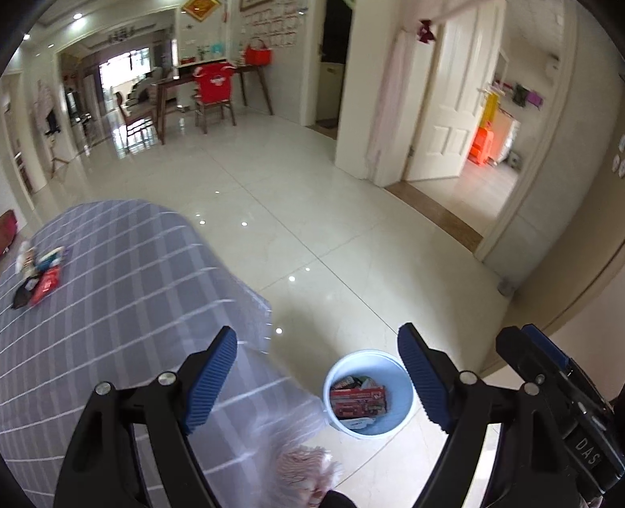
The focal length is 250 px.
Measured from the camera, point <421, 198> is 1.64 metres away.
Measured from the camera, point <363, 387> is 0.70 metres away.
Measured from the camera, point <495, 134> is 2.17 metres away.
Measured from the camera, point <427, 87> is 1.20 metres away.
